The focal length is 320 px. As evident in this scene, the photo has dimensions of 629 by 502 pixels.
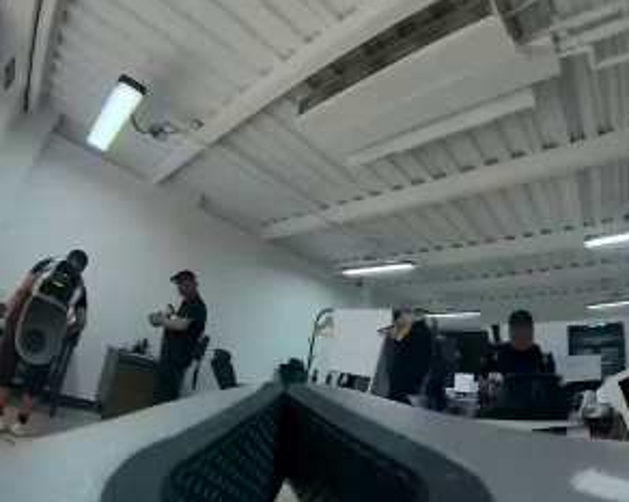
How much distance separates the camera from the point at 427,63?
171.0cm

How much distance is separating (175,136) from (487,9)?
9.048ft

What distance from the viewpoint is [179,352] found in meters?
2.63

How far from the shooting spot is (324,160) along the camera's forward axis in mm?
3084

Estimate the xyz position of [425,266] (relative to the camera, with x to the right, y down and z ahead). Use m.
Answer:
(1.585, 0.225, 4.570)

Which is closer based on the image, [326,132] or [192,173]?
[326,132]

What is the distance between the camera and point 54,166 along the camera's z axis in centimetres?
263.0

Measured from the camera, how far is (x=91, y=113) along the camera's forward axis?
273.6 centimetres

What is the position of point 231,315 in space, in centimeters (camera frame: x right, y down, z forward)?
(-106.2, 85.0, 407.7)

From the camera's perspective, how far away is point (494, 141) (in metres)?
2.50

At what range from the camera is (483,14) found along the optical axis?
139.8 cm

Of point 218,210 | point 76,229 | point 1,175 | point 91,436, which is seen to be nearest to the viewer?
point 91,436

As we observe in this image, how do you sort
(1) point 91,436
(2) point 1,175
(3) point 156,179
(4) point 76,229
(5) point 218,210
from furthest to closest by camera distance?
1. (5) point 218,210
2. (3) point 156,179
3. (4) point 76,229
4. (2) point 1,175
5. (1) point 91,436

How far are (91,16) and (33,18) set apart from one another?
1.422 feet

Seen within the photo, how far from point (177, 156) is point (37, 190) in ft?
4.86

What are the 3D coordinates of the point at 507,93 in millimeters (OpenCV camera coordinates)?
(1309, -1017, 1878)

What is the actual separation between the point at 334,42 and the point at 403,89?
0.54m

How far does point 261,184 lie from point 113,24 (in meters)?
2.16

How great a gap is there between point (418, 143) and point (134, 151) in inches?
113.53

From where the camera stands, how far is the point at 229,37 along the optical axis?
1916 mm

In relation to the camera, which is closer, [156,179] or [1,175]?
[1,175]

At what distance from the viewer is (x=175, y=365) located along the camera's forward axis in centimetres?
260.7

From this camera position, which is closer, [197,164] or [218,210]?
[197,164]
